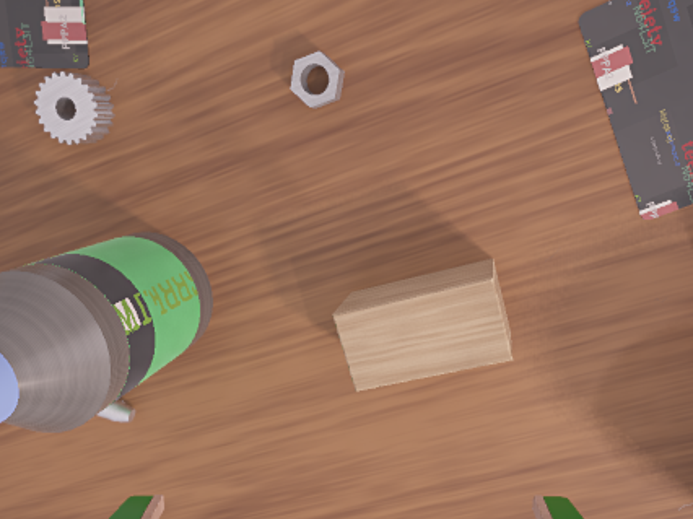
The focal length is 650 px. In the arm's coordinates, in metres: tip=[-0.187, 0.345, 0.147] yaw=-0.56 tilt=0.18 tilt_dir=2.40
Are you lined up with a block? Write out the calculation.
Block: at (425, 326)
Going straight down, the gripper lands at: (402, 361)
Error right in the image ≈ 0.009 m
Error up in the image ≈ 0.016 m
Image right, in the arm's axes = (cos(yaw), sin(yaw)) = (cos(-0.56), sin(-0.56)) = (0.847, -0.531)
Image up, in the arm's axes = (-sin(yaw), cos(yaw)) = (0.531, 0.847)
Move = error right * image right + error up * image up = 0.009 * (0.847, -0.531) + 0.016 * (0.531, 0.847) = (0.016, 0.009) m
Target = tip + move = (-0.187, 0.345) + (0.016, 0.009) = (-0.171, 0.354) m
Length of the move = sqrt(0.016^2 + 0.009^2) = 0.018 m
Lined up (within 0.02 m)? 0.018 < 0.02, so yes
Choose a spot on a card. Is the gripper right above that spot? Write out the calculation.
Card: at (680, 88)
Going straight down, the gripper lands at: (402, 361)
Error right in the image ≈ 0.102 m
Error up in the image ≈ 0.106 m
Image right, in the arm's axes = (cos(yaw), sin(yaw)) = (cos(-0.56), sin(-0.56)) = (0.847, -0.531)
Image up, in the arm's axes = (-sin(yaw), cos(yaw)) = (0.531, 0.847)
Move = error right * image right + error up * image up = 0.102 * (0.847, -0.531) + 0.106 * (0.531, 0.847) = (0.143, 0.036) m
Target = tip + move = (-0.187, 0.345) + (0.143, 0.036) = (-0.044, 0.381) m
Length of the move = sqrt(0.143^2 + 0.036^2) = 0.147 m
Lined up (within 0.02 m)? 0.147 >= 0.02, so no
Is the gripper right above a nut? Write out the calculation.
Nut: at (301, 80)
Going straight down, the gripper lands at: (402, 361)
Error right in the image ≈ -0.049 m
Error up in the image ≈ 0.110 m
Image right, in the arm's axes = (cos(yaw), sin(yaw)) = (cos(-0.56), sin(-0.56)) = (0.847, -0.531)
Image up, in the arm's axes = (-sin(yaw), cos(yaw)) = (0.531, 0.847)
Move = error right * image right + error up * image up = -0.049 * (0.847, -0.531) + 0.110 * (0.531, 0.847) = (0.017, 0.119) m
Target = tip + move = (-0.187, 0.345) + (0.017, 0.119) = (-0.170, 0.464) m
Length of the move = sqrt(0.017^2 + 0.119^2) = 0.120 m
Lined up (within 0.02 m)? 0.120 >= 0.02, so no
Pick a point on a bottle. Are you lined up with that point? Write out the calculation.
Bottle: at (61, 337)
Going straight down, the gripper lands at: (402, 361)
Error right in the image ≈ -0.109 m
Error up in the image ≈ 0.024 m
Image right, in the arm's axes = (cos(yaw), sin(yaw)) = (cos(-0.56), sin(-0.56)) = (0.847, -0.531)
Image up, in the arm's axes = (-sin(yaw), cos(yaw)) = (0.531, 0.847)
Move = error right * image right + error up * image up = -0.109 * (0.847, -0.531) + 0.024 * (0.531, 0.847) = (-0.080, 0.078) m
Target = tip + move = (-0.187, 0.345) + (-0.080, 0.078) = (-0.267, 0.423) m
Length of the move = sqrt((-0.080)^2 + 0.078^2) = 0.112 m
Lined up (within 0.02 m)? 0.112 >= 0.02, so no
